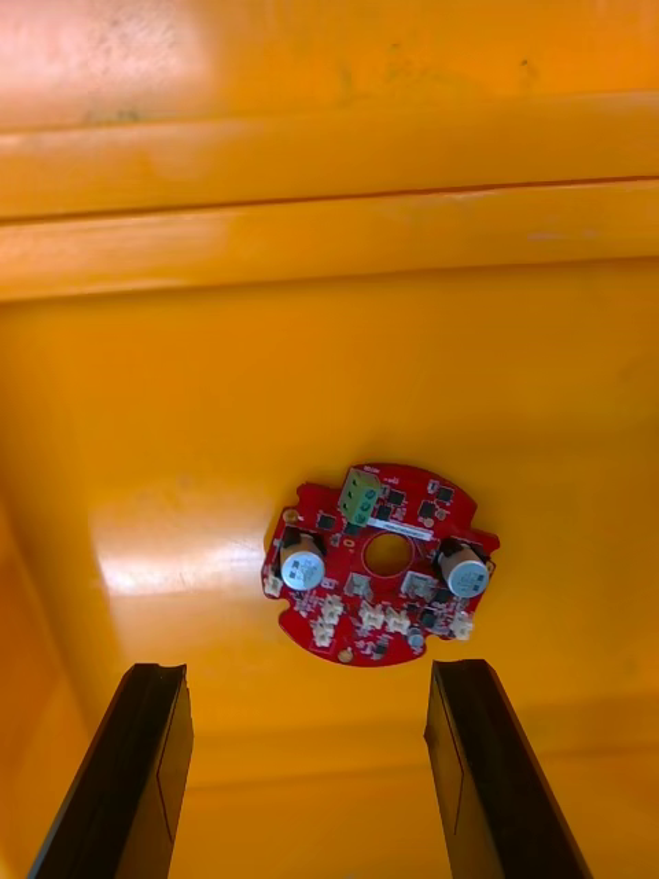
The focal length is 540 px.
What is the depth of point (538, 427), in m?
0.20
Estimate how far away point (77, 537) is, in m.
0.21
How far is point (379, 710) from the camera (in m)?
0.27
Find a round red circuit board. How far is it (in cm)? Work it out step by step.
Location: (360, 587)
Edges: (271, 533), (481, 596)
Span in the image = √((481 − 271)² + (596 − 533)²) = 219 px
Real span ≈ 8.3 cm
Distance = focal length × real span ÷ span in the image = 540 × 8.3 ÷ 219 = 20.5 cm
